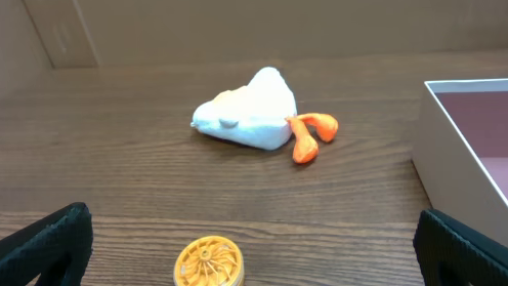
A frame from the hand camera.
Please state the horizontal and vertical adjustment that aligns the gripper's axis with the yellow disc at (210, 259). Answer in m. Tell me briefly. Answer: You'd move 0.034 m left and 0.141 m down.
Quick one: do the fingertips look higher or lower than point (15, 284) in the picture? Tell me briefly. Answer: The fingertips are higher in the picture.
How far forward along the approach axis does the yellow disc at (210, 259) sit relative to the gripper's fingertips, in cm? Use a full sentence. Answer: Along where the gripper points, the separation between its tips and the yellow disc at (210, 259) is 9.9 cm.
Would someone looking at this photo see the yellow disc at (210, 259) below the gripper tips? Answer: Yes.
